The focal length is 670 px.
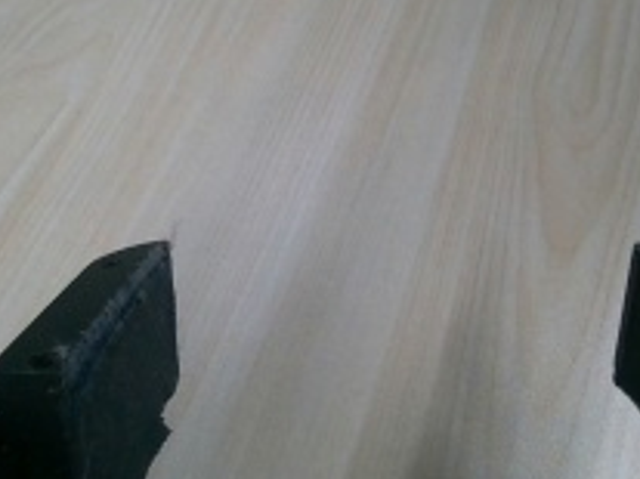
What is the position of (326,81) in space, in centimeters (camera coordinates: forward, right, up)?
(21.7, 0.2, 5.1)

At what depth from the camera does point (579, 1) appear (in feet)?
0.750

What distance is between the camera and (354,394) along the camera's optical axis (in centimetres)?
16.0

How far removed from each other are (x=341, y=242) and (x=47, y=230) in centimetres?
8.4

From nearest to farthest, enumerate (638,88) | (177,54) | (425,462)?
(425,462), (638,88), (177,54)

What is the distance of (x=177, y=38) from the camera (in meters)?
0.233

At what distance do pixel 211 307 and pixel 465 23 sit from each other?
0.130 metres

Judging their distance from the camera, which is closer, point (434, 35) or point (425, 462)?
point (425, 462)

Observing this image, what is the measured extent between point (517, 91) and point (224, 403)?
130 mm

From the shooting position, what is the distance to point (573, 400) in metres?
0.155

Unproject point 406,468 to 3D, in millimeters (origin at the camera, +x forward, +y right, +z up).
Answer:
(150, 20, -51)

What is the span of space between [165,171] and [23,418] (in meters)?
0.140

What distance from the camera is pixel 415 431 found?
0.506ft

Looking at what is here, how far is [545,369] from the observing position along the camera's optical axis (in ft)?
0.523

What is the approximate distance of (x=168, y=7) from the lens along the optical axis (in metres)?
0.243

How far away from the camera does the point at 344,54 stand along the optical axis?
22.3cm

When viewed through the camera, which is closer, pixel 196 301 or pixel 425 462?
pixel 425 462

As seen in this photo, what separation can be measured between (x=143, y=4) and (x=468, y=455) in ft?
0.624

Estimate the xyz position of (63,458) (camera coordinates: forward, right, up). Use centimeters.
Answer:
(6.9, -2.6, -2.2)

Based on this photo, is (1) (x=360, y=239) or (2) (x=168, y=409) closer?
(2) (x=168, y=409)

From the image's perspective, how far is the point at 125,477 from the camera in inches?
3.22

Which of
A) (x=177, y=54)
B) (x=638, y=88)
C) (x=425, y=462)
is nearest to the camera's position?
(x=425, y=462)

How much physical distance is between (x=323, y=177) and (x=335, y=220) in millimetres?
16
